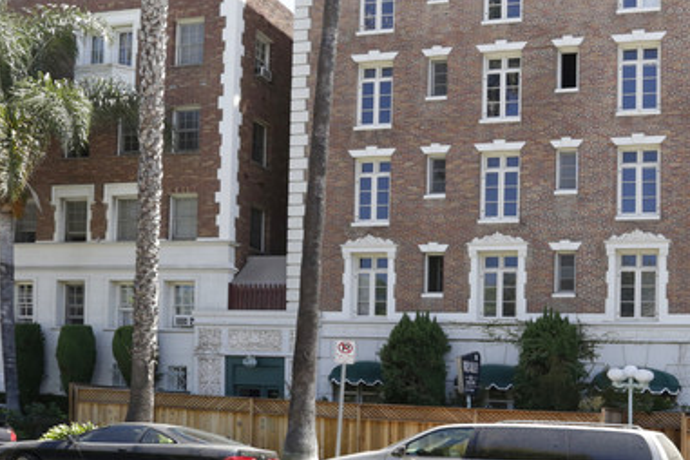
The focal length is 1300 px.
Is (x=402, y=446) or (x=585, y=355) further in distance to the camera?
(x=585, y=355)

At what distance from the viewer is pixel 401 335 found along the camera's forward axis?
34447 mm

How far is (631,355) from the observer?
33194 mm

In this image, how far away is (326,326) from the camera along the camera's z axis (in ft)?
122

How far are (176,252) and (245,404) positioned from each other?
11791 mm

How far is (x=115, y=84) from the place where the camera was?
126 feet

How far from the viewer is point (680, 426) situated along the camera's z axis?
2442 cm

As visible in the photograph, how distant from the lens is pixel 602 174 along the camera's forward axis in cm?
3410

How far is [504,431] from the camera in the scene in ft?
59.0

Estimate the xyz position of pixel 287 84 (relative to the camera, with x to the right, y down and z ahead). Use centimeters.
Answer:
(-189, -478, 4273)

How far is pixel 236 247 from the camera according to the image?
38.8 m

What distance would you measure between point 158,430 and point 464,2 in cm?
1812

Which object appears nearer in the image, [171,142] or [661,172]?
[661,172]

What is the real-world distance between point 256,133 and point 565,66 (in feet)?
34.5

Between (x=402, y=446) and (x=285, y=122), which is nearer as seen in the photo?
(x=402, y=446)

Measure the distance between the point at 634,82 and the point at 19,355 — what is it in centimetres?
2008

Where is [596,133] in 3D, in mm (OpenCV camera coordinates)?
(6726, -2573, 34243)

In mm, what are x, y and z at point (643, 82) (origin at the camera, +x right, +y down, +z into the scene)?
(7950, -3912, 33870)

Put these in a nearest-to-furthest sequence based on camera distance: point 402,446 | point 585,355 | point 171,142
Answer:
point 402,446
point 585,355
point 171,142

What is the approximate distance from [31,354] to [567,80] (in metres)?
18.0

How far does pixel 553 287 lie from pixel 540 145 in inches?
151

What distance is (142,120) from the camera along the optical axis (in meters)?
27.6

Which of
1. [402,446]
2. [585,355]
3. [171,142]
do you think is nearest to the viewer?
[402,446]
